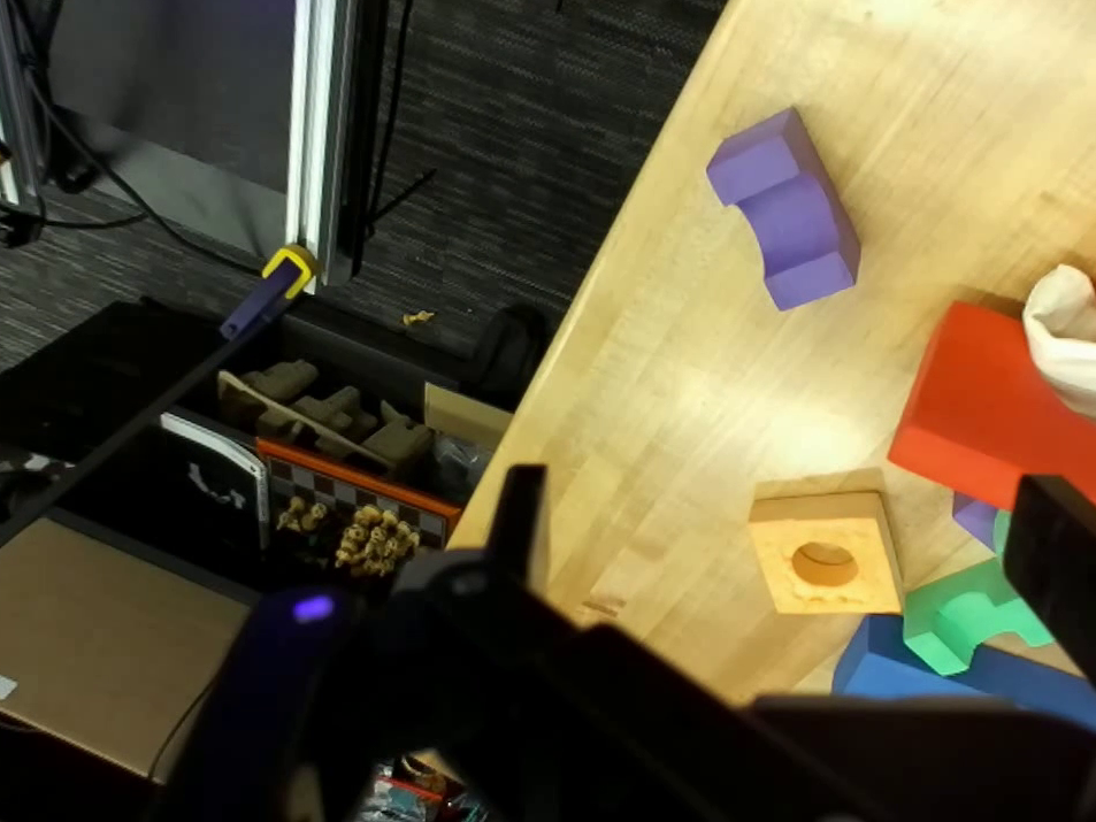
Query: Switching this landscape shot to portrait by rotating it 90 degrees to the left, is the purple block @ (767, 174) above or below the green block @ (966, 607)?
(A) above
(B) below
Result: (B)
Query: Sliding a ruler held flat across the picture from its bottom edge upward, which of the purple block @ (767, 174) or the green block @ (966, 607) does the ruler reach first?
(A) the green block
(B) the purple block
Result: (A)
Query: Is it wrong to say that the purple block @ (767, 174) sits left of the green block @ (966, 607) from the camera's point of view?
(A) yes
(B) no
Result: (B)
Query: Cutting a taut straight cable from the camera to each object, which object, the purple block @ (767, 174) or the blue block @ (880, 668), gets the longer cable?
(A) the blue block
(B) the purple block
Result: (A)
